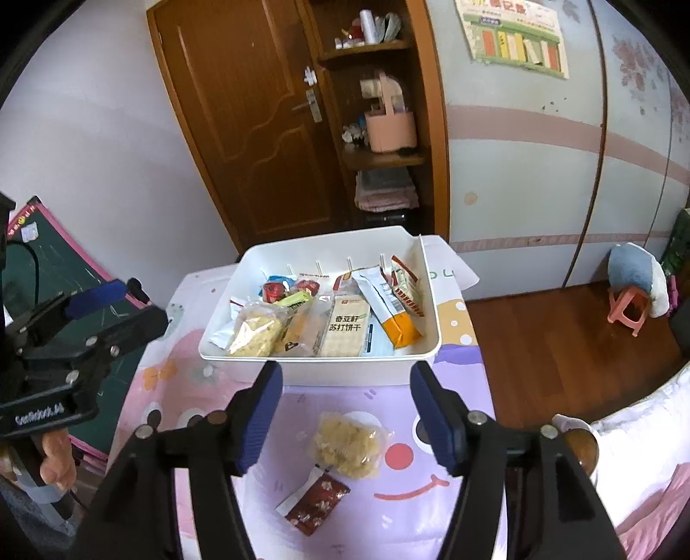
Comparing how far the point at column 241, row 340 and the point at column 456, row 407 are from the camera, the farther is the point at column 241, row 340.
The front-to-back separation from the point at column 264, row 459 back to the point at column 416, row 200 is 0.81 m.
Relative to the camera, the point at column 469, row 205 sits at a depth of 0.84 m.
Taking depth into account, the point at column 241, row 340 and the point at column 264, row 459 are 0.16 m apart.
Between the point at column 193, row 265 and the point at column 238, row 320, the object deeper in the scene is the point at column 193, row 265.
